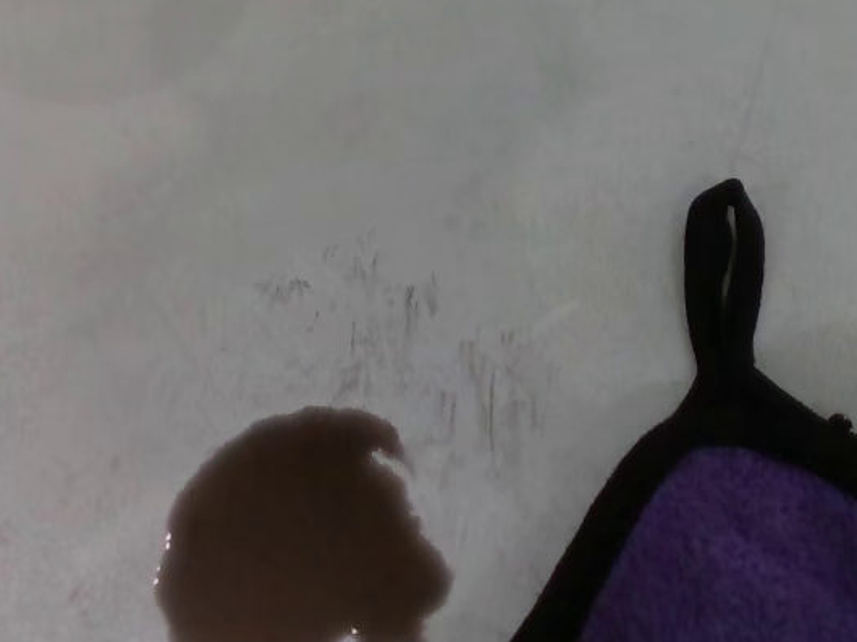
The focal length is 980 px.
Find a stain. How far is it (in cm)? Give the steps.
Position in the image: (299, 537)
Opposite edges: (167, 532), (422, 532)
Apparent span = 422 − 167 = 255 px
Physical span ≈ 5.2 cm
Distance from the camera = focal length × physical span ÷ apparent span = 980 × 5.2 ÷ 255 = 20.0 cm
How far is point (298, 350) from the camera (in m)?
0.218
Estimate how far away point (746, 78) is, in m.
0.245
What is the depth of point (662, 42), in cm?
24.8
